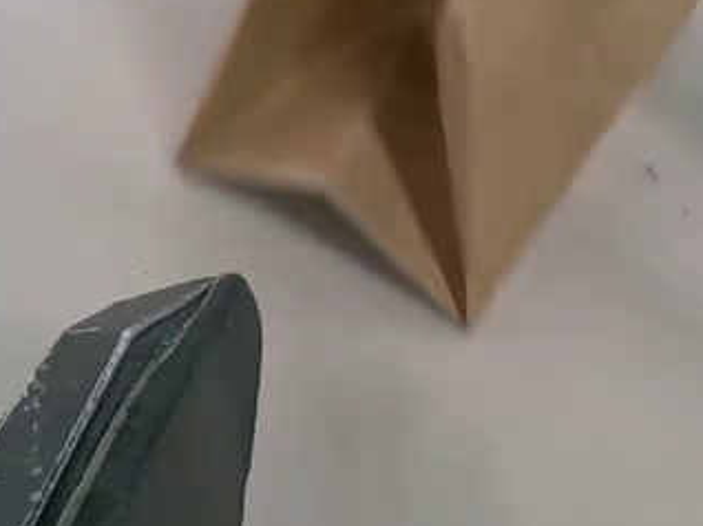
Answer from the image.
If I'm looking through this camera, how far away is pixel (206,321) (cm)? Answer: Around 8.3 centimeters.
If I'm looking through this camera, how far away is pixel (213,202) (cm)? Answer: Around 19.8 centimeters.
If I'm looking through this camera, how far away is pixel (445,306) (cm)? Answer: Around 19.1 centimeters.
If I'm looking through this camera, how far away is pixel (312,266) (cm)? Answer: Around 19.3 centimeters.
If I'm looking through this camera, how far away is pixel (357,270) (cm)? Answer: Around 19.5 centimeters.
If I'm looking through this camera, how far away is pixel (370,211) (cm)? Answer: Around 19.2 centimeters.
